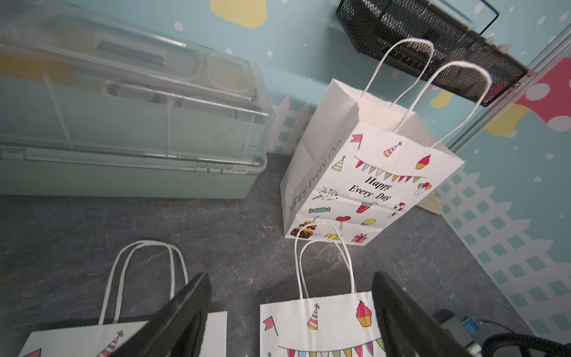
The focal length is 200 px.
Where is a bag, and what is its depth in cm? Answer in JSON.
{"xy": [369, 162], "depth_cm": 30.1}
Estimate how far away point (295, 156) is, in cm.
44.4
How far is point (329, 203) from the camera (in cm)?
35.6
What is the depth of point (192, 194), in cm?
37.2
